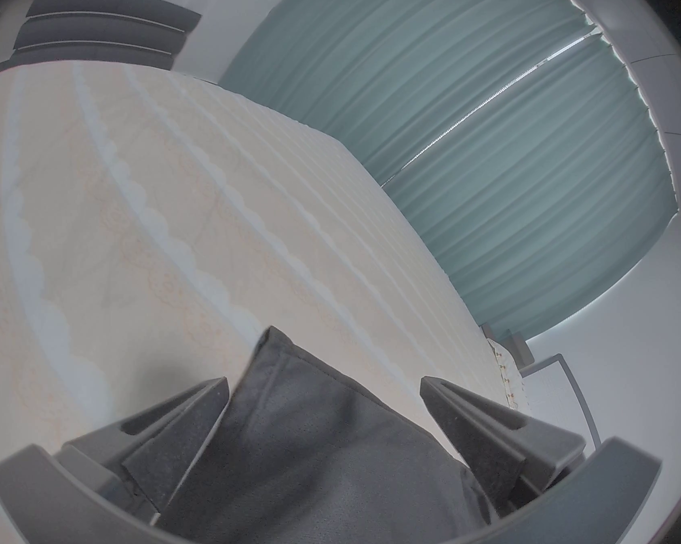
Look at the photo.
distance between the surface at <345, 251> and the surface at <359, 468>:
8.6 inches.
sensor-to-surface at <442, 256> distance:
54.1 inches.
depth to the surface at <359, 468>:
3.8 inches.
